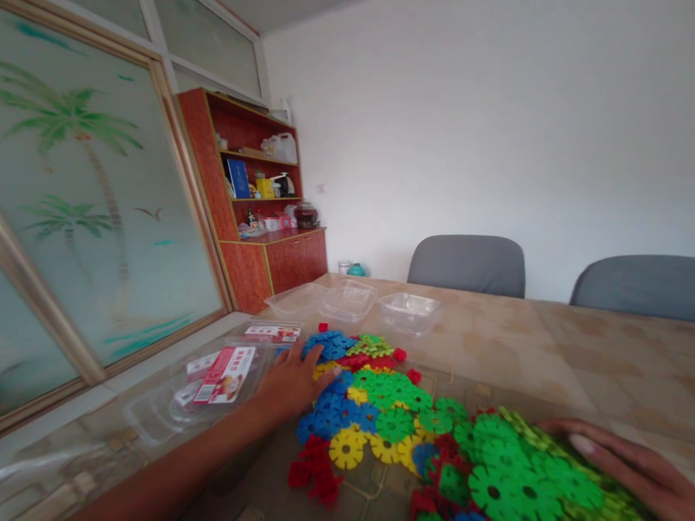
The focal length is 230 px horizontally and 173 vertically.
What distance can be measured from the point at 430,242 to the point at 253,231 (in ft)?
4.095

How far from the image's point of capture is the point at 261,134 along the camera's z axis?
5.362 ft

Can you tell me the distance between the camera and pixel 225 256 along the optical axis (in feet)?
5.121

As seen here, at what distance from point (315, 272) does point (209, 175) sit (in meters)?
1.173

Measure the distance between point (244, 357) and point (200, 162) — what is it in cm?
148.2

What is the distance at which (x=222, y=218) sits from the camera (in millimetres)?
1404

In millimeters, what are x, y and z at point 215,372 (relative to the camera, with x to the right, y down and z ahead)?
(-214, 240, 368)

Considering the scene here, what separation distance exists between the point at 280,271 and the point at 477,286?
1174 millimetres

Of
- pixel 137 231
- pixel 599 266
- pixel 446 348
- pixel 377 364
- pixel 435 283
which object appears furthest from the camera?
pixel 137 231

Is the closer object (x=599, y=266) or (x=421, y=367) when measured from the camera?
(x=421, y=367)

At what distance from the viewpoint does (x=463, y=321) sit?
0.549 metres

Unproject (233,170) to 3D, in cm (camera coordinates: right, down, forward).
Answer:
(-70.5, -73.3, 137.0)

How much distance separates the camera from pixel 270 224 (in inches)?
72.37

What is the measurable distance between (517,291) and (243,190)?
1.635 m

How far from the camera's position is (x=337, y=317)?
0.510m

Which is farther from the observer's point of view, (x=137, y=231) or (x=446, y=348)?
(x=137, y=231)

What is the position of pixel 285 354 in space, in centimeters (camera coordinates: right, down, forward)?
(-10.3, 20.5, 37.6)

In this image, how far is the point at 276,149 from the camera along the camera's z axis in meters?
1.663

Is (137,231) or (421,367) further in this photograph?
(137,231)

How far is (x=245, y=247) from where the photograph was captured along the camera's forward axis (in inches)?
57.00

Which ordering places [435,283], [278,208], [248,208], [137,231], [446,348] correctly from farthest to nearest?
1. [278,208]
2. [248,208]
3. [137,231]
4. [435,283]
5. [446,348]

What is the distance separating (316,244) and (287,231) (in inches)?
13.78

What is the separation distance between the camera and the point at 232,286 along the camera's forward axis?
5.487 feet
